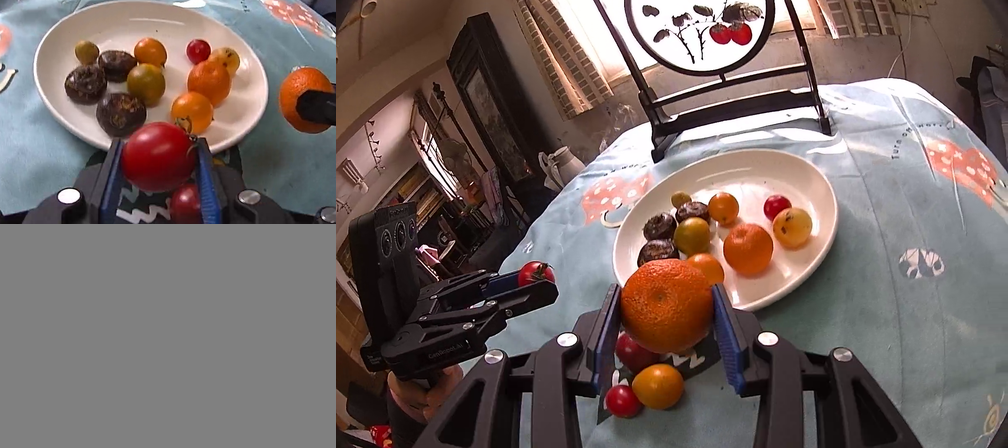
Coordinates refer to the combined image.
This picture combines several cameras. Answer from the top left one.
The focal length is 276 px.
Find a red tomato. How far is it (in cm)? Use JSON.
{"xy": [157, 162], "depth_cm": 10.5}
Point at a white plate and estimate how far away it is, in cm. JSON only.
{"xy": [113, 17], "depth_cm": 37.0}
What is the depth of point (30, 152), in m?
0.218
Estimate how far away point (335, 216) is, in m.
0.061
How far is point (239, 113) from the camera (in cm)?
27.9
